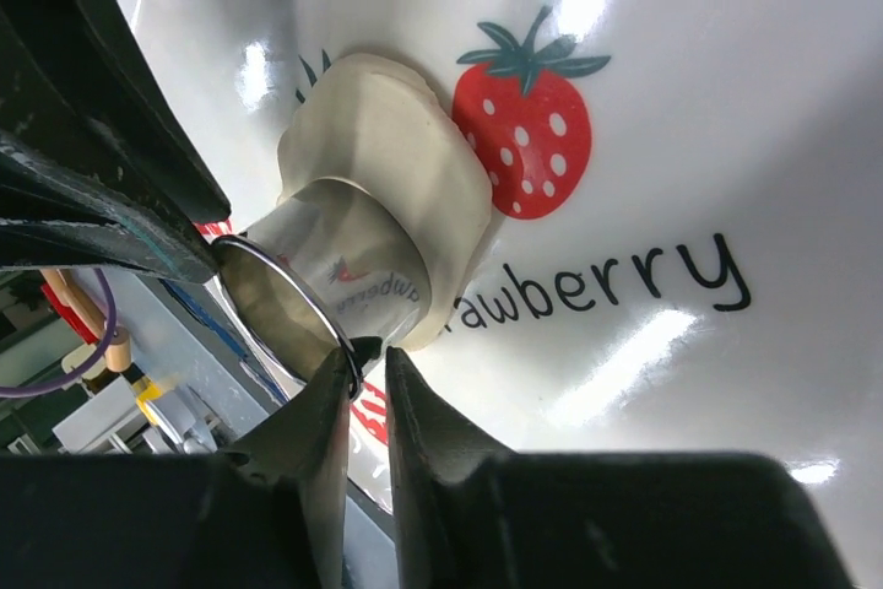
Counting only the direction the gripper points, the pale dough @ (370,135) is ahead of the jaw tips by three centimetres.
